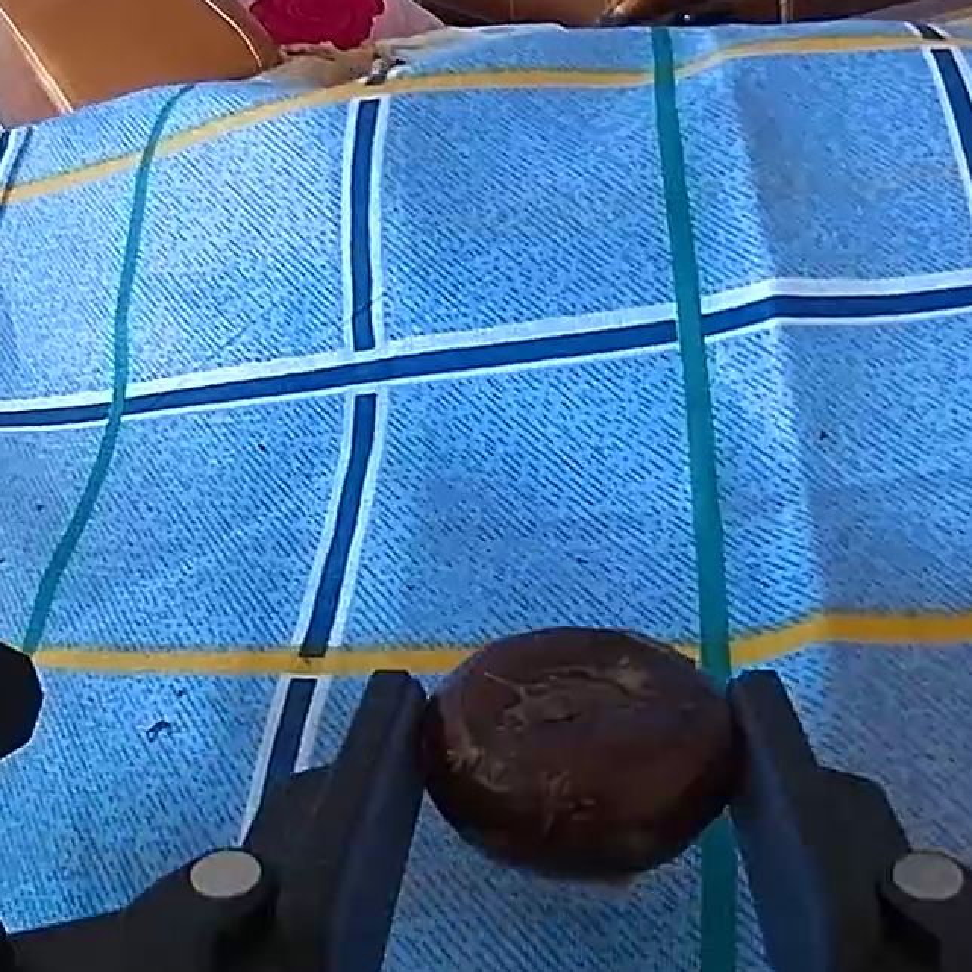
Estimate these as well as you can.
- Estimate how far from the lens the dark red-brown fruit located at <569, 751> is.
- Approximately 10.0 cm.
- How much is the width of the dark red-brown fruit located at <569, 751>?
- That'd be about 3.6 cm.
